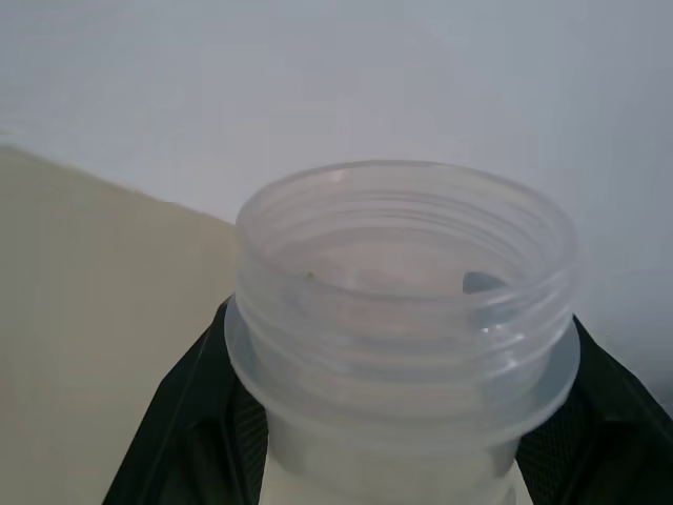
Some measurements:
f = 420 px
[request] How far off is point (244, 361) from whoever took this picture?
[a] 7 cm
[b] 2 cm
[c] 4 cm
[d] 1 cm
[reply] a
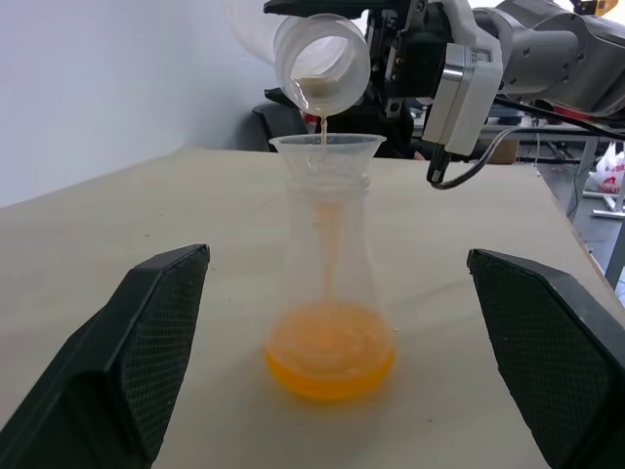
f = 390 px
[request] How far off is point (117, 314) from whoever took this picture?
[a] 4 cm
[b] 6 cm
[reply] b
